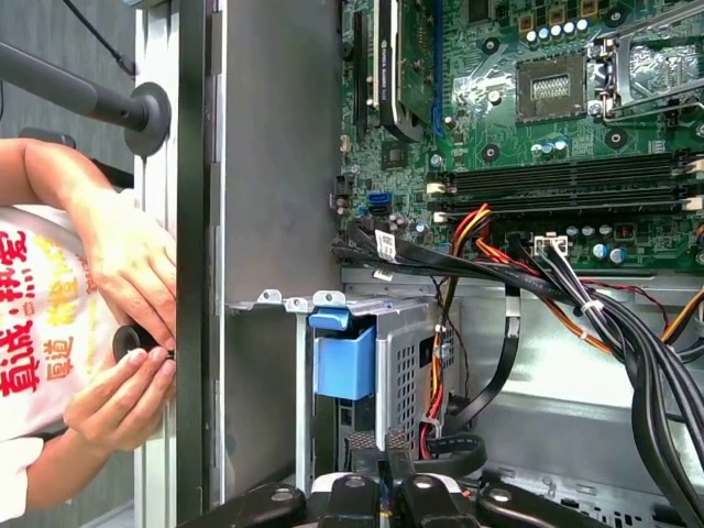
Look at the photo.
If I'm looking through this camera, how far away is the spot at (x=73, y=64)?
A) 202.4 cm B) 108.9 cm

A

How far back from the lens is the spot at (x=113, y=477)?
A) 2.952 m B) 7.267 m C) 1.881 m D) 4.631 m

C

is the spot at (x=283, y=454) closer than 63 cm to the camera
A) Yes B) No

A

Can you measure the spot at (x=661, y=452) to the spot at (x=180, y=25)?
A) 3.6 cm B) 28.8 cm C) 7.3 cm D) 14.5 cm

B

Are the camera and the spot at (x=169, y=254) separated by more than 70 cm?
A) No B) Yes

A

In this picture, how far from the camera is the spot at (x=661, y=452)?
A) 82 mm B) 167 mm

B

